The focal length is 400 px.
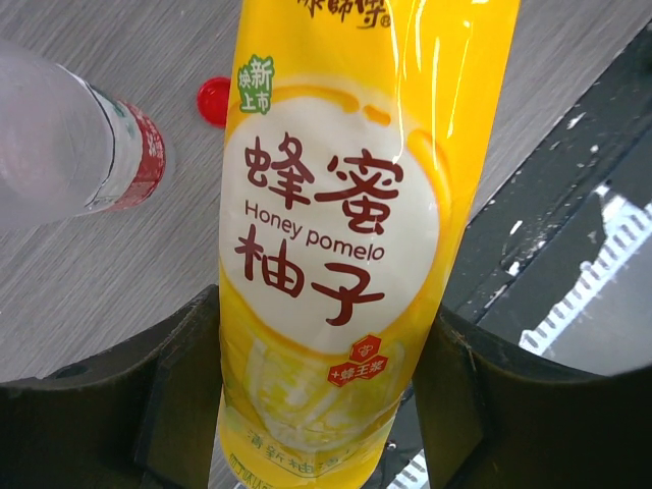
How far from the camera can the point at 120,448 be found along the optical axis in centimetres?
6.6

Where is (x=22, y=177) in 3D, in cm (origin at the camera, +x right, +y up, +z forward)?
(-8.6, 2.0, 11.2)

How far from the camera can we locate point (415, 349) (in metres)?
0.103

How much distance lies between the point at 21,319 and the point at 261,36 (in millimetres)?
302

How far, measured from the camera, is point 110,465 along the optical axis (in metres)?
0.066

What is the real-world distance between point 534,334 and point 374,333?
0.298 meters

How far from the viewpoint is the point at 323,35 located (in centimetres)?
6.4

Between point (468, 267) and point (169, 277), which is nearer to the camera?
point (169, 277)

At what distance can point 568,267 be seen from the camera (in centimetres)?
32.6

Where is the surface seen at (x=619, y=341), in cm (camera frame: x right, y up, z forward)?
(25.5, -8.3, 34.5)

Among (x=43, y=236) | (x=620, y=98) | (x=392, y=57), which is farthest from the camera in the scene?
(x=620, y=98)

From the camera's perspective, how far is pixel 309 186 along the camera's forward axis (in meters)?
0.073

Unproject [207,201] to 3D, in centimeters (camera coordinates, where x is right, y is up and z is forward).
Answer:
(-8.4, 3.2, 28.1)

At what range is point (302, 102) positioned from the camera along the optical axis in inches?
2.68

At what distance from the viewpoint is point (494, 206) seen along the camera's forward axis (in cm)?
31.0

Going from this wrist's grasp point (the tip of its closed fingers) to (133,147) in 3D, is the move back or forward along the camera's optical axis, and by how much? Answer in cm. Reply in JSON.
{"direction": "forward", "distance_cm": 2.7}

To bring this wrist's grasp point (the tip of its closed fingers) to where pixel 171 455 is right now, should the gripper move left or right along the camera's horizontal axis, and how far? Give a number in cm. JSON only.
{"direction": "left", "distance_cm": 3.1}

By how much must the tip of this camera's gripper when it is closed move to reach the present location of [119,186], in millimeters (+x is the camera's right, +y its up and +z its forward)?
(-88, 45, 26)

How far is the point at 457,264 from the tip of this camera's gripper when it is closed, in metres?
0.196

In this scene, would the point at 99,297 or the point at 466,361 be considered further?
the point at 99,297

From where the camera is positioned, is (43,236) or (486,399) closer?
(486,399)

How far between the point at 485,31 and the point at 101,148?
134mm

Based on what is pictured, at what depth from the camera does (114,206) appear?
7.73 inches

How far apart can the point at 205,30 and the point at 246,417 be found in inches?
9.92

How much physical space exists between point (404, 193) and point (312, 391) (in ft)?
0.172

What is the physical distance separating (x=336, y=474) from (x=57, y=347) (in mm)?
251

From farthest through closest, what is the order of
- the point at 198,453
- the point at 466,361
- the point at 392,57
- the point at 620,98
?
1. the point at 620,98
2. the point at 198,453
3. the point at 466,361
4. the point at 392,57
